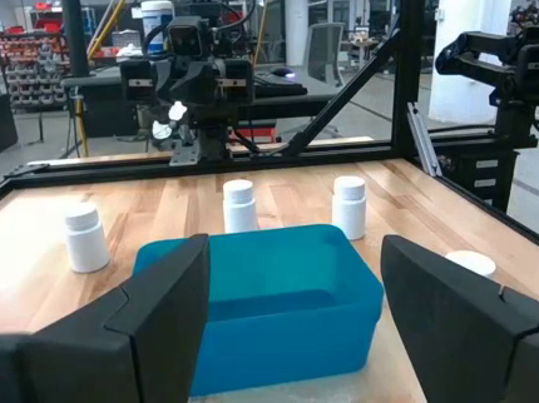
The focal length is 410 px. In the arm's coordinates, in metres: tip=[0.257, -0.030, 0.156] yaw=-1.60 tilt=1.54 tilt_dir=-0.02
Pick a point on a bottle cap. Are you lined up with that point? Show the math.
Bottle cap: pixel (238, 189)
Going straight down, the gripper lands: below the image
Gap right in the image ≈ -0.047 m
Gap up in the image ≈ 0.412 m
Image right, in the arm's axes = (cos(yaw), sin(yaw)) = (cos(-1.60), sin(-1.60)) = (-0.029, -1.000)
Image up, in the arm's axes = (-sin(yaw), cos(yaw)) = (1.000, -0.029)
Move = gap right × image right + gap up × image up = -0.047 × (-0.029, -1.000) + 0.412 × (1.000, -0.029) = (0.413, 0.035) m
New position = tip + move = (0.257, -0.030) + (0.413, 0.035) = (0.670, 0.005) m
Distance to move = √(0.413² + 0.035²) = 0.414 m
Lined up (within 0.02 m)? 0.414 ≥ 0.02, so no
